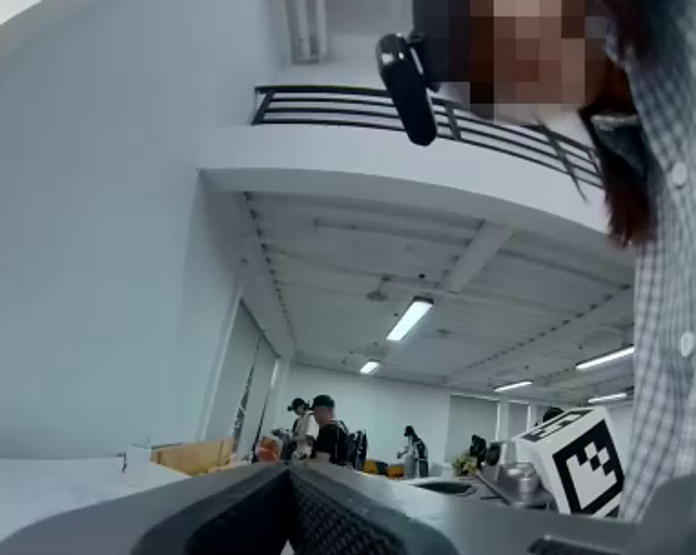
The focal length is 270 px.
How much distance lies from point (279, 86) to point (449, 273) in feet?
7.694

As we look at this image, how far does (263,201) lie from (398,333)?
217.6cm

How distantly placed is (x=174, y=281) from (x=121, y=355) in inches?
21.97

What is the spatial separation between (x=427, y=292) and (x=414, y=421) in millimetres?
3078

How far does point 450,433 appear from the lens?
4647 millimetres

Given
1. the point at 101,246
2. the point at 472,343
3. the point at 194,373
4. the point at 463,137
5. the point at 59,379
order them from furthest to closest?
the point at 472,343 > the point at 463,137 > the point at 194,373 > the point at 101,246 > the point at 59,379

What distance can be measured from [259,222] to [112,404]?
6.097 feet

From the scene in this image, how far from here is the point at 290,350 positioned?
467.3 centimetres

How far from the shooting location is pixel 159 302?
49.23 inches

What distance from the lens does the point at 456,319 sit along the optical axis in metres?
3.547

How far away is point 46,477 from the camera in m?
0.320

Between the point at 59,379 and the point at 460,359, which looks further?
the point at 460,359

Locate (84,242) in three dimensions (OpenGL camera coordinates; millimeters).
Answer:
(-944, 178, -739)

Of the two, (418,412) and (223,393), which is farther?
(418,412)

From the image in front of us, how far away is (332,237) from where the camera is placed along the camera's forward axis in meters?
2.464

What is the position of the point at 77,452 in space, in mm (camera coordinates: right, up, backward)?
(-1066, -677, -617)

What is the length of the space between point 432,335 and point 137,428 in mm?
3897

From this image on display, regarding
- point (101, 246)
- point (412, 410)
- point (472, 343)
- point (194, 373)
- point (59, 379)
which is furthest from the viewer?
point (412, 410)

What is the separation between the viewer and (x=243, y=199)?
205.4 centimetres

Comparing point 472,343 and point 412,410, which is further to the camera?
point 412,410

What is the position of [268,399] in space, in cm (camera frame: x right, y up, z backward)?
(-135.4, -216.1, -440.7)

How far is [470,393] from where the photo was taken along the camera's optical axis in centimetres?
499.3

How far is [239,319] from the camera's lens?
3.133 metres
